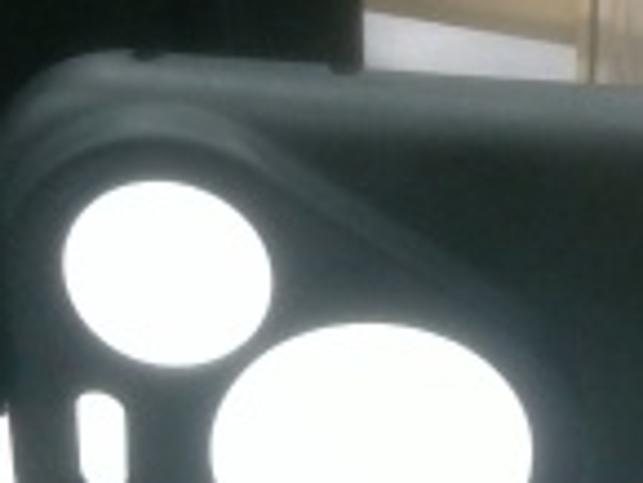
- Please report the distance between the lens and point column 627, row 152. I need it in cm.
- The range from the camera to point column 627, row 152 is 8.0 cm.
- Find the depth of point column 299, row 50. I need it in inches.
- Looking through the camera, point column 299, row 50 is about 60.4 in away.
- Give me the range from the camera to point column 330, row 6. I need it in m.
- From where the picture was taken, point column 330, row 6 is about 1.458 m away.
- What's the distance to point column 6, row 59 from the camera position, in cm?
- Point column 6, row 59 lies at roughly 133.5 cm from the camera.
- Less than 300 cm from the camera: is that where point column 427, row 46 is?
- Yes
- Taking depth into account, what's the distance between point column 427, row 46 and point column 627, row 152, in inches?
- The real-world distance between point column 427, row 46 and point column 627, row 152 is approximately 77.0 in.
